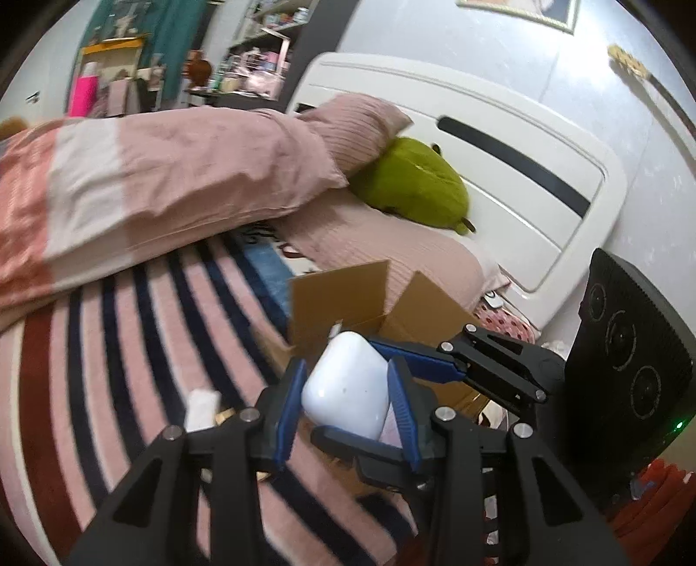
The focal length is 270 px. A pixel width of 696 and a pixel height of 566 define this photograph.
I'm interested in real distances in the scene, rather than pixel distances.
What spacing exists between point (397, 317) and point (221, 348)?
0.239 metres

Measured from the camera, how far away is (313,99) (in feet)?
3.420

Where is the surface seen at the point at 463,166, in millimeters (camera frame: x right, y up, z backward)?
(348, 380, -673)

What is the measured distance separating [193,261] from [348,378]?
0.456 meters

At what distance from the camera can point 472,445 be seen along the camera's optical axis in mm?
61

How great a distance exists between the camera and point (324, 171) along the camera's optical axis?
0.469 metres

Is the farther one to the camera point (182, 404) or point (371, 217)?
point (371, 217)

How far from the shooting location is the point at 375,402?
10.8 centimetres

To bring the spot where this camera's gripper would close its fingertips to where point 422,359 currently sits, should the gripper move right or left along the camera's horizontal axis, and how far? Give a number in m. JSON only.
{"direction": "right", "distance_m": 0.038}

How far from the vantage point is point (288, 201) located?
50.4 cm

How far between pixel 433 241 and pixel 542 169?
399mm

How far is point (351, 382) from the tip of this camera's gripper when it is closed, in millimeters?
24

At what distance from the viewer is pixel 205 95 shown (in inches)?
42.04

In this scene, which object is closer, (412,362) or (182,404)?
(412,362)

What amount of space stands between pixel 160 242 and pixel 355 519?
1.600 feet

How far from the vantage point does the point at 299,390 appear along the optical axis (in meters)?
0.101

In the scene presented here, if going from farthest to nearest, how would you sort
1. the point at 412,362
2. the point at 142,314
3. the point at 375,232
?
1. the point at 375,232
2. the point at 142,314
3. the point at 412,362

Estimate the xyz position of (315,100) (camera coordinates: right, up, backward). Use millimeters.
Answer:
(-151, 938, -1036)

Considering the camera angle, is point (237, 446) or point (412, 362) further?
point (412, 362)

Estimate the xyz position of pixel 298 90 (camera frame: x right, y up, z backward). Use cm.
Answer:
(-25.7, 108.6, -110.3)

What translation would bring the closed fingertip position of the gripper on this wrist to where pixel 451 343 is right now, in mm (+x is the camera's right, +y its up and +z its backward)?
(59, 7, -8)

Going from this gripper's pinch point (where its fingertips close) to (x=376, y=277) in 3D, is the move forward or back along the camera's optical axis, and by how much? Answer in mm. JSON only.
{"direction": "forward", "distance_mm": 164}

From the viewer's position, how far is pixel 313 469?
0.825ft

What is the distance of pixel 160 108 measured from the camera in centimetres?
152.5

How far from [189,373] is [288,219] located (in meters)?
0.403

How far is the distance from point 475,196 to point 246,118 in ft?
2.065

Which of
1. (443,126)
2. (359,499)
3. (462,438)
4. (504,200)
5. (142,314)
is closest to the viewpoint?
(462,438)
